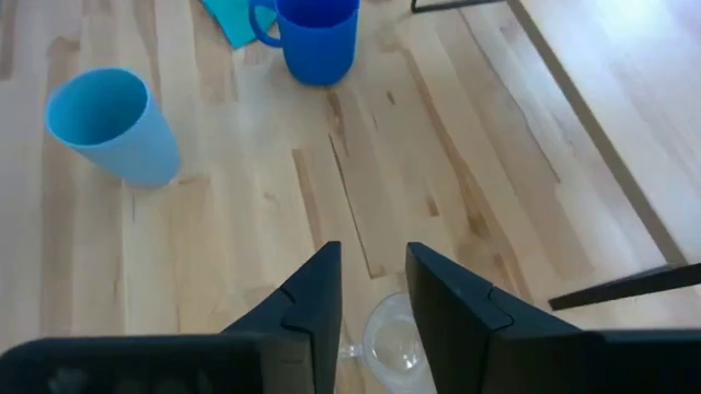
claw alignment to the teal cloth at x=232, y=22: Left by 0.16 meters; up by 0.10 meters
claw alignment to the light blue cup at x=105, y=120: Left by 0.23 meters; up by 0.01 meters
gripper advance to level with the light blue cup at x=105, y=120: 0.23 meters
